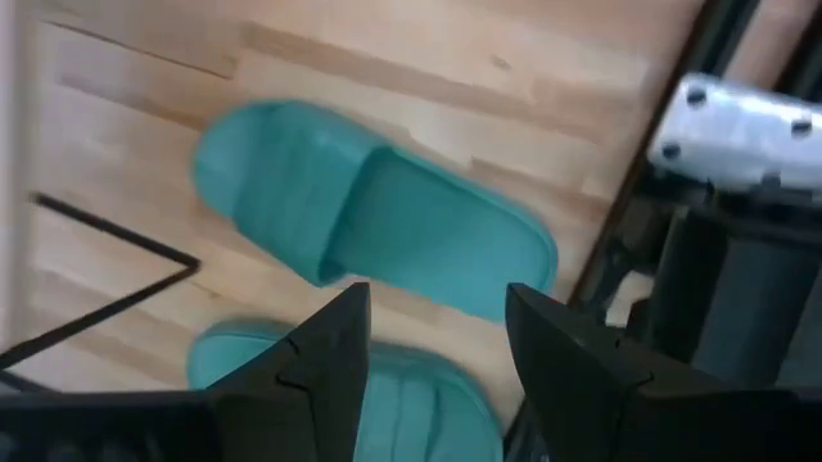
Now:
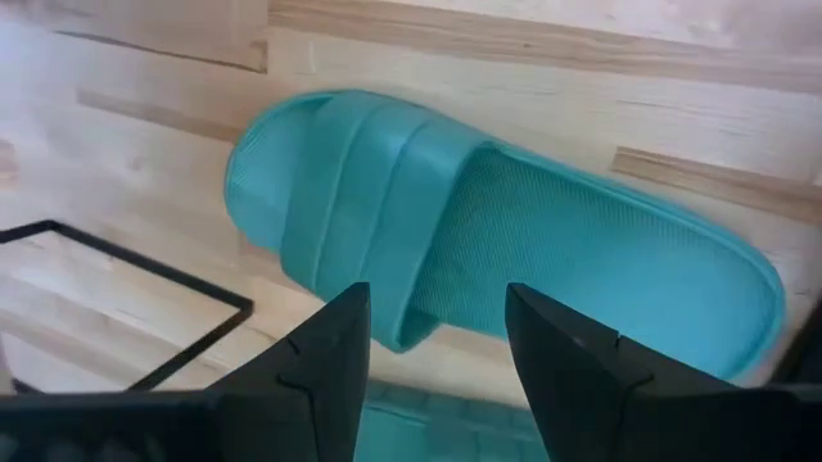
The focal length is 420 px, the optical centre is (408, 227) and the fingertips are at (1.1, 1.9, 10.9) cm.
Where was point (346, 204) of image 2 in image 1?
[286, 181]
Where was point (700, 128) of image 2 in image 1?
[520, 150]
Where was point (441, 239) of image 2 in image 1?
[351, 209]
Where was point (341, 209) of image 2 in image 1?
[282, 185]
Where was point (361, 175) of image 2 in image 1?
[300, 158]
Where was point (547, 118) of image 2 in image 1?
[428, 134]
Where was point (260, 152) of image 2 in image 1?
[223, 139]
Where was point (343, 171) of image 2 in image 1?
[286, 158]
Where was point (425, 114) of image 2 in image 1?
[346, 123]
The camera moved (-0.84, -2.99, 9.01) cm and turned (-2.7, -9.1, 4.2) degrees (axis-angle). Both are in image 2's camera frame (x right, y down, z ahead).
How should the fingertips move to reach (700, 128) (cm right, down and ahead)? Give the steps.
In image 1: (520, 150)
Lens distortion: small
Corrected for the turn = (520, 150) rotated by (2.7, 9.1, -4.2) degrees = (590, 113)
Parallax in x = 590 - 700 = -110 px
Pixels from centre = 590 - 408 = 182 px
Depth = (focal length * move right - pixels from centre * move ahead) / parallax = (420 * (-0.84) - 182 * 9.01) / (-110) = (-352.8 - 1639.82) / (-110) = -1992.62 / (-110) = 18.1 cm
Right of the camera ~ 12.8 cm
Down from the camera ~ -4.3 cm
From the fingertips = (right, down, depth) - fingertips = (12.8, -4.3, 18.1) - (1.1, 1.9, 10.9) = (11.7, -6.2, 7.2) cm
Between the fingers? no
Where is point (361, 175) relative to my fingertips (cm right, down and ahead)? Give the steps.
In image 1: (300, 158)
Lens distortion: small
Corrected for the turn = (300, 158) rotated by (2.7, 9.1, -4.2) degrees = (363, 145)
Parallax in y = 145 - 175 = -30 px
Pixels from centre = 145 - 227 = -82 px
Depth = (focal length * move down - pixels from centre * move ahead) / parallax = (420 * (-2.99) - (-82) * 9.01) / (-30) = (-1255.8 - (-738.82)) / (-30) = -516.98 / (-30) = 17.2 cm
Right of the camera = (x - centre x) * depth / focal length = (361 - 408) * 17.2 / 420 = -1.9 cm
Down from the camera = (y - centre y) * depth / focal length = (175 - 227) * 17.2 / 420 = -2.1 cm
From the fingertips = (right, down, depth) - fingertips = (-1.9, -2.1, 17.2) - (1.1, 1.9, 10.9) = (-3.0, -4.0, 6.3) cm
Between the fingers? no
